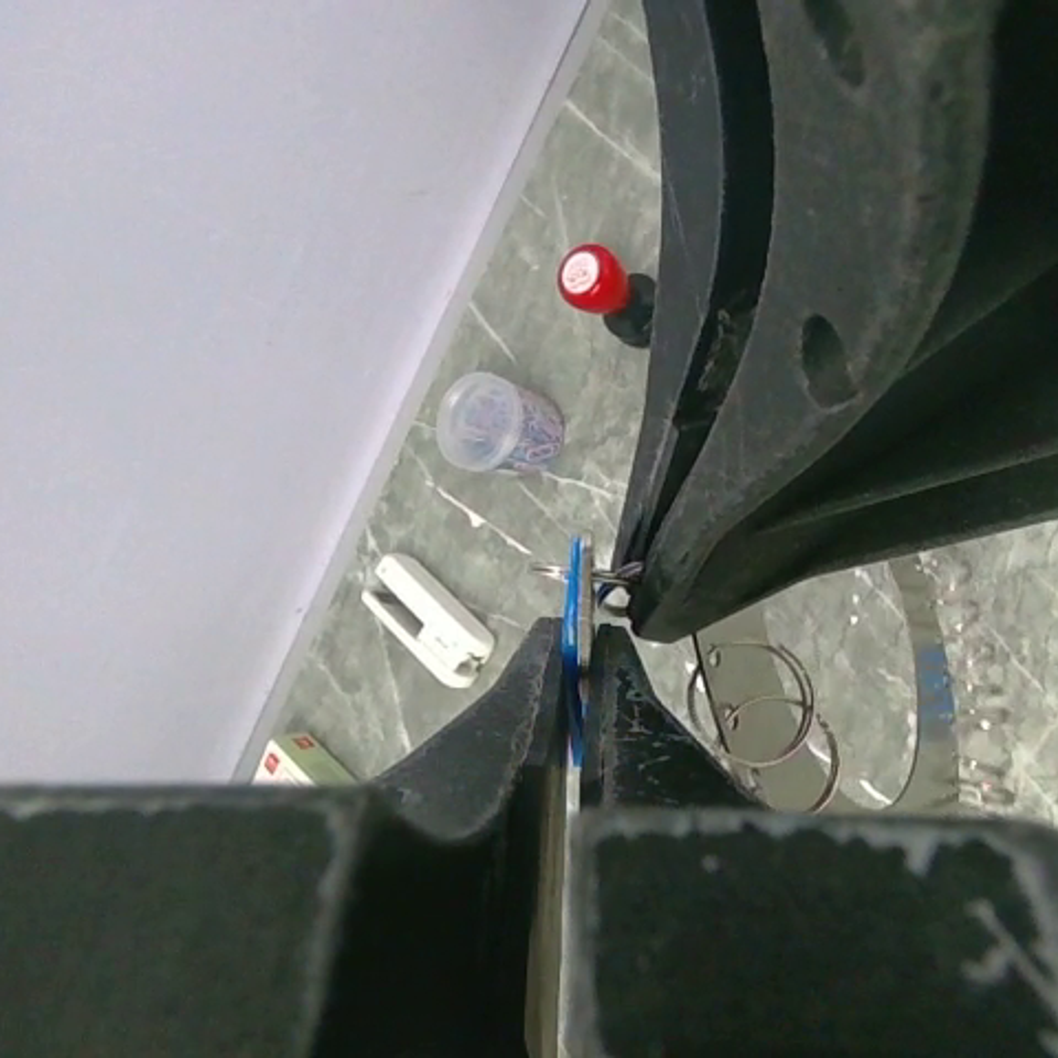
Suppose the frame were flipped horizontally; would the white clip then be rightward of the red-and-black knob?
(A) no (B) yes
B

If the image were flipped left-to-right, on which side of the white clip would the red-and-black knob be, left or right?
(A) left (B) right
A

